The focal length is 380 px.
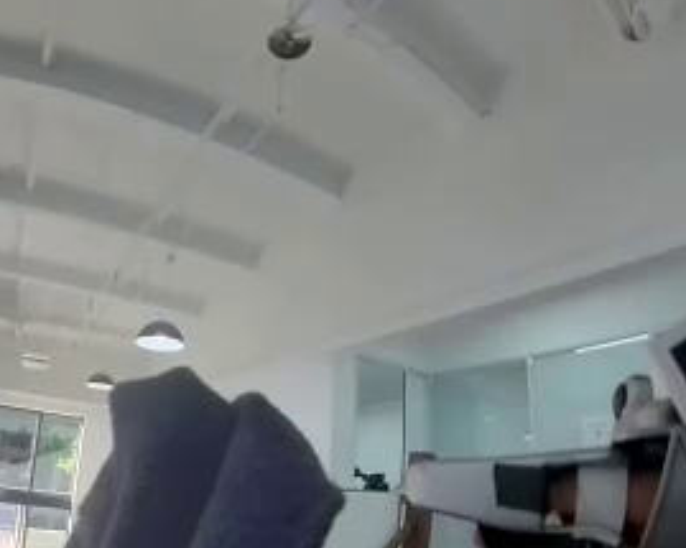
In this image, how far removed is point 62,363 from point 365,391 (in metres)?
4.631

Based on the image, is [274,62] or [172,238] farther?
[172,238]

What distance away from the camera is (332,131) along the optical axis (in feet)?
10.018

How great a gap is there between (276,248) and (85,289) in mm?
2275

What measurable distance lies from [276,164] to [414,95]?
106.7 cm

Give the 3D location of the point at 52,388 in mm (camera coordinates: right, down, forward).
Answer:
(-4367, 1610, 4632)

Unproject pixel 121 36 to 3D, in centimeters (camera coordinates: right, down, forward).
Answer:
(-114.4, -153.4, 206.6)

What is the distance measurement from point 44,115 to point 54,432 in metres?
5.074

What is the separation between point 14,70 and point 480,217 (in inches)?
116.50

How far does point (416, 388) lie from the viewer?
167.76 inches

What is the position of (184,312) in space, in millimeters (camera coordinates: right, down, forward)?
(-1958, 430, 4714)

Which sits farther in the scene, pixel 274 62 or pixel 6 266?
pixel 6 266

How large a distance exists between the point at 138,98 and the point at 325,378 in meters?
2.556

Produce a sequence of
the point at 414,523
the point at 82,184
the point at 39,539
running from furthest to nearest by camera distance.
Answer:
the point at 39,539 → the point at 82,184 → the point at 414,523

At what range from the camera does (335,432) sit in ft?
10.188

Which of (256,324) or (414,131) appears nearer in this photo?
(414,131)

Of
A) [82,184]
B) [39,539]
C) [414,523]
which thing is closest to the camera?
[414,523]

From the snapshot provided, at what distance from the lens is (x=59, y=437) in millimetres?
4677

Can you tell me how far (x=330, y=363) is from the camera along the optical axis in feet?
10.928

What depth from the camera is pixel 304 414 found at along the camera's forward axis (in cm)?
329.5

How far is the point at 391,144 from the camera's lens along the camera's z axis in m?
3.215

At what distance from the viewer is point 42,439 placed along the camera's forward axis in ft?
14.592

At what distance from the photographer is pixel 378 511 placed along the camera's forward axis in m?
2.089
